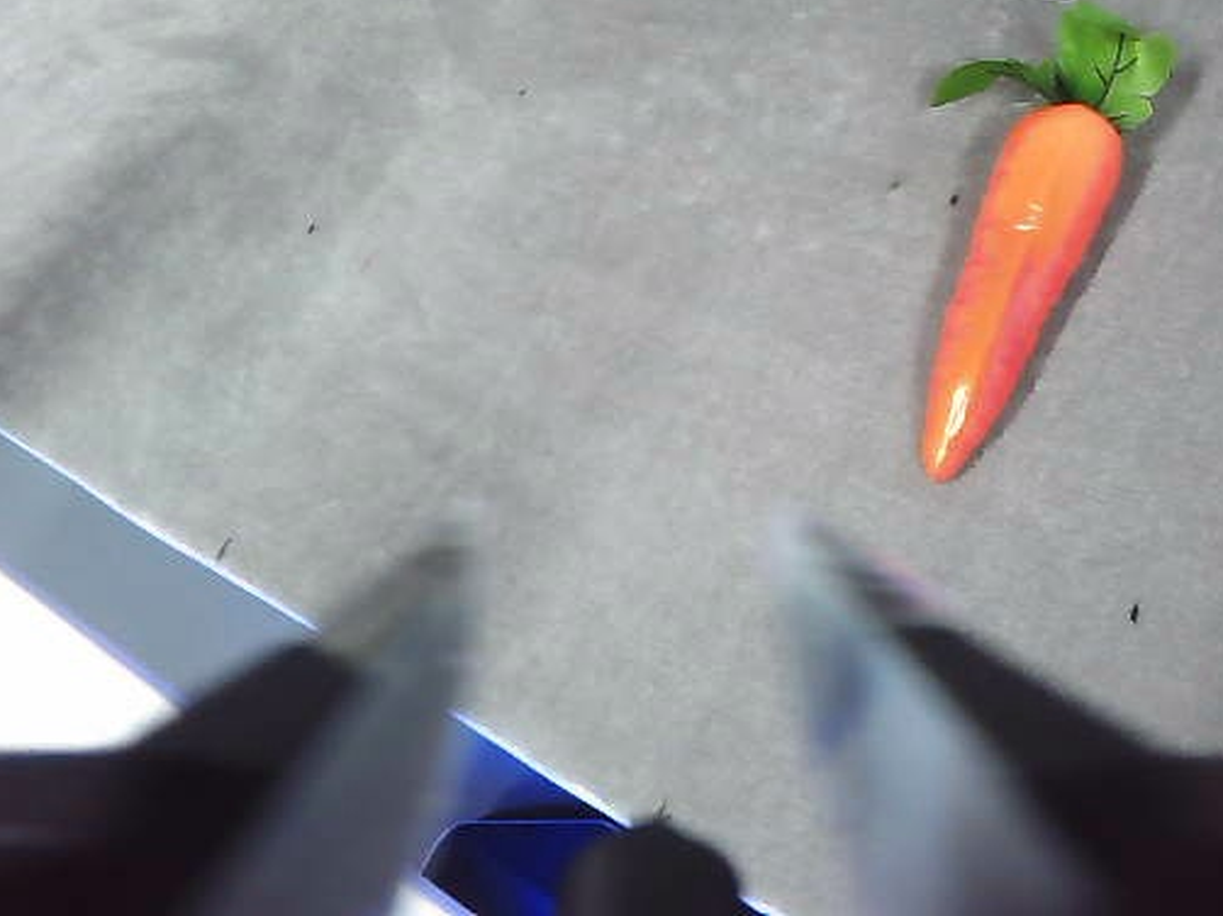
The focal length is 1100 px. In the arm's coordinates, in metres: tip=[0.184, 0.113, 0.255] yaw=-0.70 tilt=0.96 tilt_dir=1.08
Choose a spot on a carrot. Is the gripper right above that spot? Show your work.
Carrot: at (1048, 196)
Where the gripper would land: (859, 830)
Error right in the picture: about 0.089 m
Error up in the picture: about 0.190 m
Picture right, in the arm's axes = (cos(yaw), sin(yaw)) = (cos(-0.70), sin(-0.70)) = (0.765, -0.644)
Picture up, in the arm's axes = (-sin(yaw), cos(yaw)) = (0.644, 0.765)
Move = error right * picture right + error up * picture up = 0.089 * (0.765, -0.644) + 0.190 * (0.644, 0.765) = (0.190, 0.088) m
Target = tip + move = (0.184, 0.113) + (0.190, 0.088) = (0.374, 0.201) m
Distance to move = sqrt(0.190^2 + 0.088^2) = 0.209 m
Lined up (within 0.02 m)? 0.209 >= 0.02, so no
